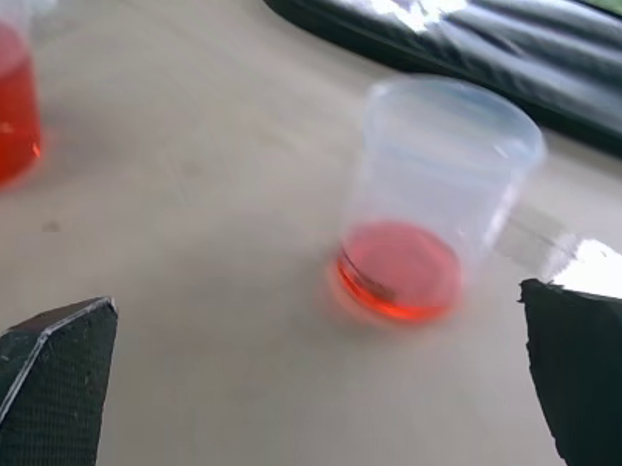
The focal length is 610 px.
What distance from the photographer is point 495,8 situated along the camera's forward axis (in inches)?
19.86

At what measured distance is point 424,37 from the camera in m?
0.455

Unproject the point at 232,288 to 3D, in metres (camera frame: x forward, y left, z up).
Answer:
(0.270, 0.035, -0.025)

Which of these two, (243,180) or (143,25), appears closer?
(243,180)

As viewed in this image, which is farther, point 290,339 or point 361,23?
point 361,23

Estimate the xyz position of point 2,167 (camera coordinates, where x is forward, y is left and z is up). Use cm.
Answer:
(29.2, 15.3, 3.2)

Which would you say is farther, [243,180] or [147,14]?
[147,14]

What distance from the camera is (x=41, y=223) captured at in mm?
278

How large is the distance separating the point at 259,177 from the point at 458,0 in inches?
10.60

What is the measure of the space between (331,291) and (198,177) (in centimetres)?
10.3

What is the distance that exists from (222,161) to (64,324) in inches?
10.55

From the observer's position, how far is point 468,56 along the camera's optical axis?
44.5 cm

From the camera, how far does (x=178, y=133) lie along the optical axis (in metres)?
0.357

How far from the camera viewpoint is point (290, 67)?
44.9 cm

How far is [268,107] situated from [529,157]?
0.193 meters

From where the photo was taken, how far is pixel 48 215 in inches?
11.14

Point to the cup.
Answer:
[426, 195]

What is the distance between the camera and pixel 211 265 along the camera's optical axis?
0.279 meters
